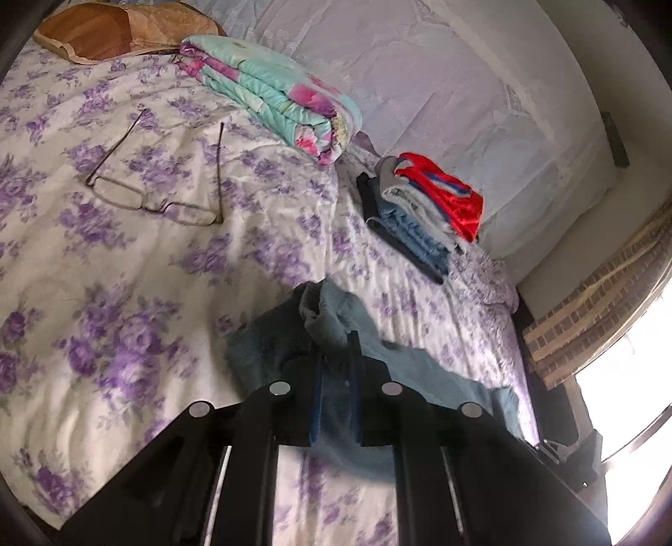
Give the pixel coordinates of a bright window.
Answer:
(630,378)

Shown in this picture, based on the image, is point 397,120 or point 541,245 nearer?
point 397,120

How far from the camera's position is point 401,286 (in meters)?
0.428

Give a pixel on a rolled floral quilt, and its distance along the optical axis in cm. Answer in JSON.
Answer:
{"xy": [273, 92], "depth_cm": 39.0}

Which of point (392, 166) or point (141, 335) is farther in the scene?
point (392, 166)

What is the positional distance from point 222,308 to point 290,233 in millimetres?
126

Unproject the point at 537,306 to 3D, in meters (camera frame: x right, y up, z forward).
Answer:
(0.974, -0.144, 0.941)

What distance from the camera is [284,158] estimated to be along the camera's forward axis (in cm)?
38.2

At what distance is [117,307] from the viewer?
4.14 inches

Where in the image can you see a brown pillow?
[125,30]

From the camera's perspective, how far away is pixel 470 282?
2.740 ft

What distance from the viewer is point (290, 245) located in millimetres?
248

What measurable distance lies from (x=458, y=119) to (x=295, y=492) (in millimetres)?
1001

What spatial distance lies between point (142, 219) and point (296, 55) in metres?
0.830

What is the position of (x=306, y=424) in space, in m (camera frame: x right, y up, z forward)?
(-0.008, -0.044, 0.067)

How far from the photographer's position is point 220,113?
12.30 inches

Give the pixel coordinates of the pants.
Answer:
[269,344]

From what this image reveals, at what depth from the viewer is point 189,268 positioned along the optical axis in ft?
0.523

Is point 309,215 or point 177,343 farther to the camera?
point 309,215

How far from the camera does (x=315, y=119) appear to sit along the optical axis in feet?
1.370

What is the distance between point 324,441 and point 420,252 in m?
0.471
